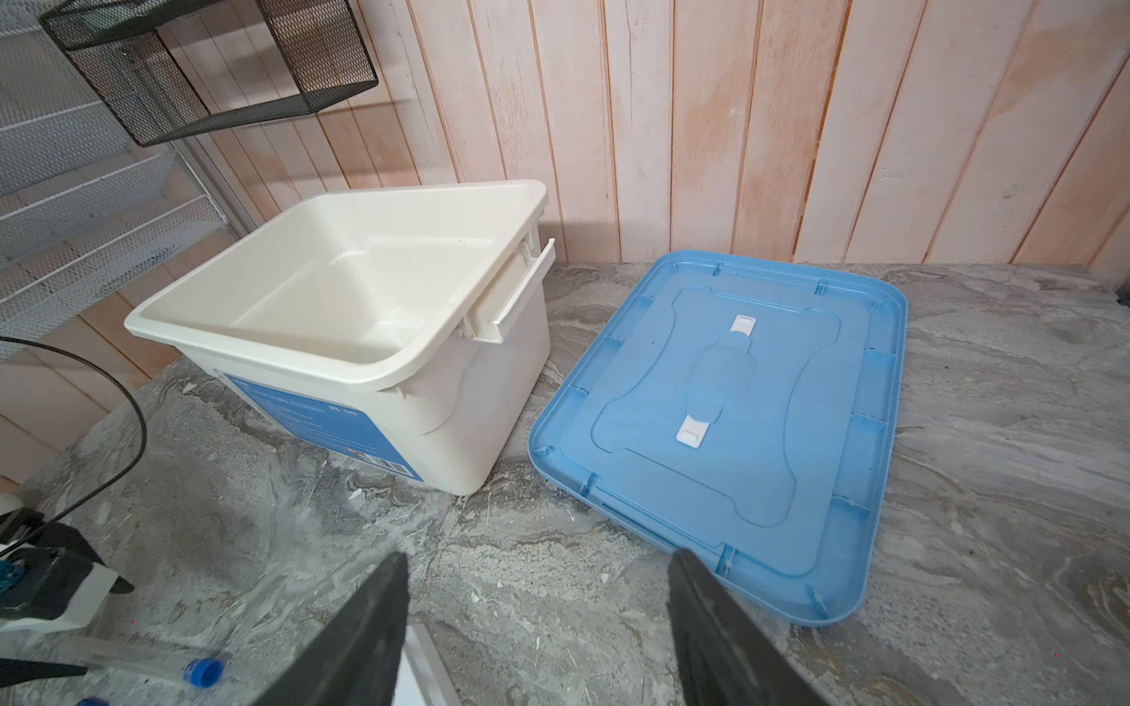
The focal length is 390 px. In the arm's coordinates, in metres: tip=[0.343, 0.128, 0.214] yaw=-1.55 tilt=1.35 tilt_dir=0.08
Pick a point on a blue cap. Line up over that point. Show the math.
Blue cap: pixel (202, 672)
Spot straight below the gripper: below the image
Offset right in the image ≈ -0.284 m
Offset up in the image ≈ 0.036 m
Image right, in the arm's axes = (cos(yaw), sin(yaw)) = (cos(-1.55), sin(-1.55)) = (0.021, -1.000)
Image up, in the arm's axes = (-sin(yaw), cos(yaw)) = (1.000, 0.021)
Move = offset right · image right + offset up · image up = -0.284 · (0.021, -1.000) + 0.036 · (1.000, 0.021) = (0.030, 0.285) m
Target = tip + move = (0.343, 0.128) + (0.030, 0.285) = (0.373, 0.413) m
Distance to move = √(0.030² + 0.285²) = 0.287 m
Lined up before moving (within 0.02 m)? 0.287 ≥ 0.02, so no
